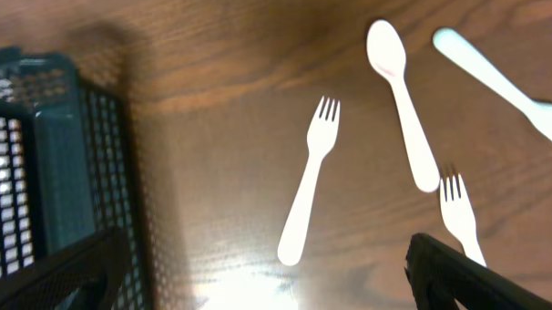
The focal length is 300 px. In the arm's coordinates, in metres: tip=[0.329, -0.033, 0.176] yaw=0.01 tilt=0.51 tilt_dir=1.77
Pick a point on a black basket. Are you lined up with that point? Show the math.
Black basket: at (56, 191)
Going straight down, the gripper lands at: (287, 194)
Error right in the image ~ -0.239 m
Error up in the image ~ -0.001 m
Image right, in the arm's axes = (cos(yaw), sin(yaw)) = (cos(0.01), sin(0.01)) = (1.000, 0.010)
Image up, in the arm's axes = (-sin(yaw), cos(yaw)) = (-0.010, 1.000)
Move = error right * image right + error up * image up = -0.239 * (1.000, 0.010) + (-0.001) * (-0.010, 1.000) = (-0.239, -0.003) m
Goal = tip + move = (0.329, -0.033) + (-0.239, -0.003) = (0.090, -0.036) m
Distance to move = sqrt((-0.239)**2 + (-0.003)**2) = 0.239 m
Lined up (within 0.02 m)? 0.239 >= 0.02, so no
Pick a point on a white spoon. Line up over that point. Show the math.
White spoon: at (387, 54)
Going straight down, the gripper lands at: (287, 194)
Error right in the image ~ 0.093 m
Error up in the image ~ 0.132 m
Image right, in the arm's axes = (cos(yaw), sin(yaw)) = (cos(0.01), sin(0.01)) = (1.000, 0.010)
Image up, in the arm's axes = (-sin(yaw), cos(yaw)) = (-0.010, 1.000)
Move = error right * image right + error up * image up = 0.093 * (1.000, 0.010) + 0.132 * (-0.010, 1.000) = (0.092, 0.133) m
Goal = tip + move = (0.329, -0.033) + (0.092, 0.133) = (0.421, 0.100) m
Distance to move = sqrt(0.092**2 + 0.133**2) = 0.162 m
Already lined up (within 0.02 m)? 0.162 >= 0.02, so no
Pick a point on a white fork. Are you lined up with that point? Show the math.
White fork: at (457, 215)
Going straight down, the gripper lands at: (287, 194)
Error right in the image ~ 0.154 m
Error up in the image ~ -0.017 m
Image right, in the arm's axes = (cos(yaw), sin(yaw)) = (cos(0.01), sin(0.01)) = (1.000, 0.010)
Image up, in the arm's axes = (-sin(yaw), cos(yaw)) = (-0.010, 1.000)
Move = error right * image right + error up * image up = 0.154 * (1.000, 0.010) + (-0.017) * (-0.010, 1.000) = (0.154, -0.015) m
Goal = tip + move = (0.329, -0.033) + (0.154, -0.015) = (0.483, -0.048) m
Distance to move = sqrt(0.154**2 + (-0.015)**2) = 0.155 m
Lined up (within 0.02 m)? 0.155 >= 0.02, so no
